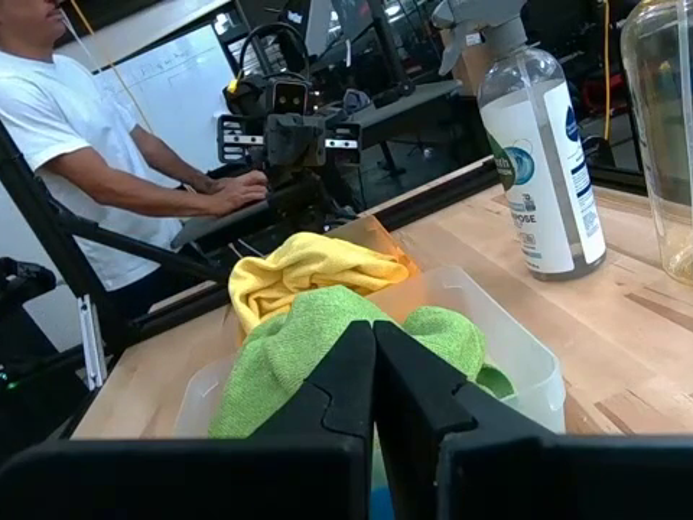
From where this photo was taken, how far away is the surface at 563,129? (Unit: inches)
Around 15.4 in.
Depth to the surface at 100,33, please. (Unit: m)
Around 3.398 m.
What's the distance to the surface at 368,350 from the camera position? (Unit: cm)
Around 8.9 cm.
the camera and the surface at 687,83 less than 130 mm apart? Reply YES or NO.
NO.
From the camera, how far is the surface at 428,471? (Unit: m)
Around 0.067 m.
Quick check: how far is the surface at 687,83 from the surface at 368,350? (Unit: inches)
Around 13.0 in.
